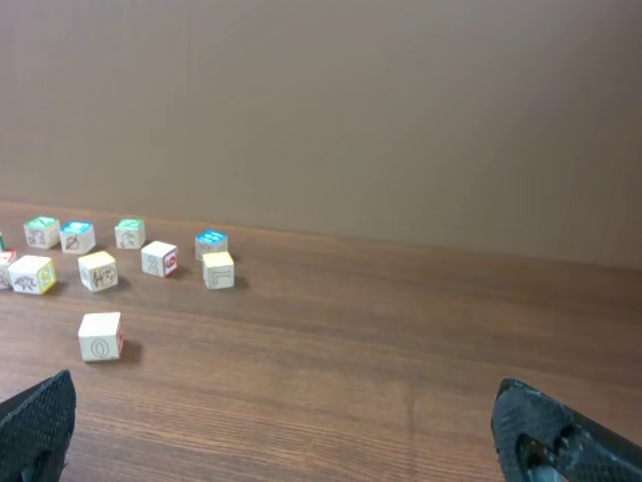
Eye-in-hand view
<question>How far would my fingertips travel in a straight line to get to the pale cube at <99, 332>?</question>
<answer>30.8 centimeters</answer>
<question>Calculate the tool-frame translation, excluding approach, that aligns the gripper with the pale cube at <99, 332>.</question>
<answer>left by 15.5 centimeters, down by 14.8 centimeters</answer>
